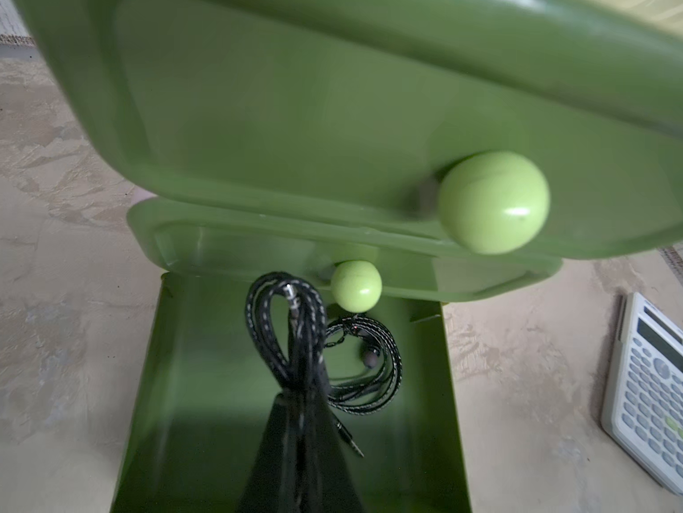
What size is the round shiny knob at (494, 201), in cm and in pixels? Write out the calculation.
Physical size ≈ 2.2 cm
Endpoints: (494, 151), (494, 254)
Size in the image = 254 - 151 = 103 px
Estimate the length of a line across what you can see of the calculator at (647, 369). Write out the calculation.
Physical size ≈ 16.8 cm
Endpoints: (646, 470), (648, 301)
Size in the image = √((648 - 646)² + (470 - 301)²) = 169 px
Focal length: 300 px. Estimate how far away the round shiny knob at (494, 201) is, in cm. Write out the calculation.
Distance = focal length × physical size / size in the image = 300 × 2.2 / 103 = 6.4 cm
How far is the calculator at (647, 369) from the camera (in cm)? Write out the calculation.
Distance = focal length × physical size / size in the image = 300 × 16.8 / 169 = 29.8 cm
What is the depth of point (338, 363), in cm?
23.4
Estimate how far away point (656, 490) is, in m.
0.264
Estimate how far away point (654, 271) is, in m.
0.384
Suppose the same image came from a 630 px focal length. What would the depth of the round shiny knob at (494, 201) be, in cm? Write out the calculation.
Distance = focal length × physical size / size in the image = 630 × 2.2 / 103 = 13.5 cm
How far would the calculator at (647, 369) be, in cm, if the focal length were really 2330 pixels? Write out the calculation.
Distance = focal length × physical size / size in the image = 2330 × 16.8 / 169 = 231.6 cm
